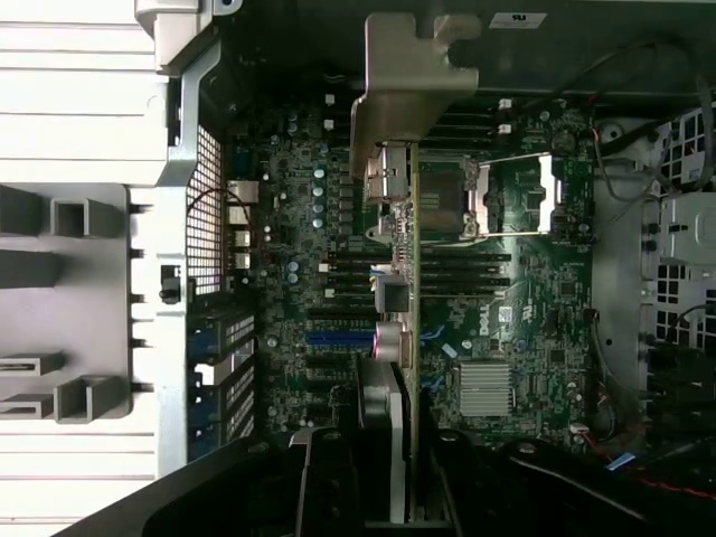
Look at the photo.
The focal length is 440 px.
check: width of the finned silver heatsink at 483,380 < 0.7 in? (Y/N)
N
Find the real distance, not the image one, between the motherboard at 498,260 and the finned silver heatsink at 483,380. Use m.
About 0.103 m.
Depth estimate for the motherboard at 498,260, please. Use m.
It's 0.372 m away.
